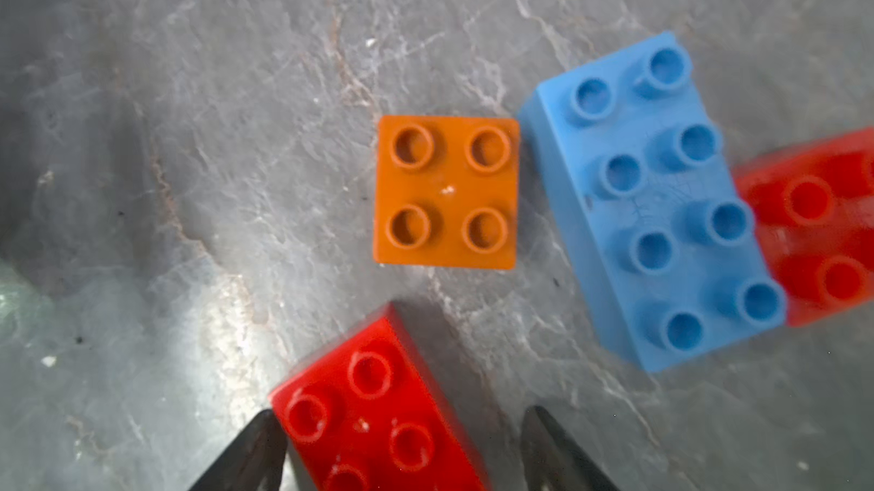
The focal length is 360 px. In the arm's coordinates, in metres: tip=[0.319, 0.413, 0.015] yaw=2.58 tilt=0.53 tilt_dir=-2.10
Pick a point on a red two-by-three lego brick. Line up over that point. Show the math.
Red two-by-three lego brick: at (390, 459)
Spot straight below the gripper: (402, 426)
Offset right in the image ~ -0.002 m
Offset up in the image ~ 0.000 m
Image right, in the arm's axes = (cos(yaw), sin(yaw)) = (cos(2.58), sin(2.58)) = (-0.846, 0.533)
Image up, in the arm's axes = (-sin(yaw), cos(yaw)) = (-0.533, -0.846)
Move = offset right * image right + offset up * image up = -0.002 * (-0.846, 0.533) + 0.000 * (-0.533, -0.846) = (0.002, -0.001) m
New position = tip + move = (0.319, 0.413) + (0.002, -0.001) = (0.321, 0.412) m
Length of the move = sqrt(0.002**2 + (-0.001)**2) = 0.002 m
Lined up already (within 0.02 m)? 0.002 < 0.02, so yes
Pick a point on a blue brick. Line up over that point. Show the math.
Blue brick: at (654, 218)
Spot straight below the gripper: (402, 426)
Offset right in the image ~ 0.055 m
Offset up in the image ~ 0.050 m
Image right, in the arm's axes = (cos(yaw), sin(yaw)) = (cos(2.58), sin(2.58)) = (-0.846, 0.533)
Image up, in the arm's axes = (-sin(yaw), cos(yaw)) = (-0.533, -0.846)
Move = offset right * image right + offset up * image up = 0.055 * (-0.846, 0.533) + 0.050 * (-0.533, -0.846) = (-0.073, -0.013) m
New position = tip + move = (0.319, 0.413) + (-0.073, -0.013) = (0.246, 0.400) m
Length of the move = sqrt((-0.073)**2 + (-0.013)**2) = 0.074 m
Lined up already (within 0.02 m)? 0.074 >= 0.02, so no
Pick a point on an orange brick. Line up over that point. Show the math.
Orange brick: at (448, 159)
Spot straight below the gripper: (402, 426)
Offset right in the image ~ 0.011 m
Offset up in the image ~ 0.062 m
Image right, in the arm's axes = (cos(yaw), sin(yaw)) = (cos(2.58), sin(2.58)) = (-0.846, 0.533)
Image up, in the arm's axes = (-sin(yaw), cos(yaw)) = (-0.533, -0.846)
Move = offset right * image right + offset up * image up = 0.011 * (-0.846, 0.533) + 0.062 * (-0.533, -0.846) = (-0.042, -0.047) m
New position = tip + move = (0.319, 0.413) + (-0.042, -0.047) = (0.277, 0.366) m
Length of the move = sqrt((-0.042)**2 + (-0.047)**2) = 0.063 m
Lined up already (within 0.02 m)? 0.063 >= 0.02, so no
